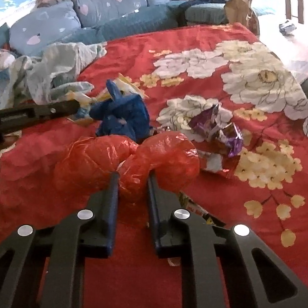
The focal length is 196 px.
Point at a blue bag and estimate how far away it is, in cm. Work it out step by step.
Pixel: (126, 114)
Endpoints: (95, 103), (150, 132)
Span in the image = sqrt((150 - 95)^2 + (132 - 103)^2) = 62 px
Real span: about 7.6 cm
Depth = focal length * real span / span in the image = 196 * 7.6 / 62 = 24.0 cm
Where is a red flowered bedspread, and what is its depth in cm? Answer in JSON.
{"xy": [272, 215], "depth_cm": 13.3}
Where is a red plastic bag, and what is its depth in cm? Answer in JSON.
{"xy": [162, 152], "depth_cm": 11.6}
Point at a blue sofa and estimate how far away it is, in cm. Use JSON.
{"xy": [105, 3], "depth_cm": 215.0}
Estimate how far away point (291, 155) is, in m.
0.167
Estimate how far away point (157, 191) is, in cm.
9.4
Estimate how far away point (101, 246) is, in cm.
6.4
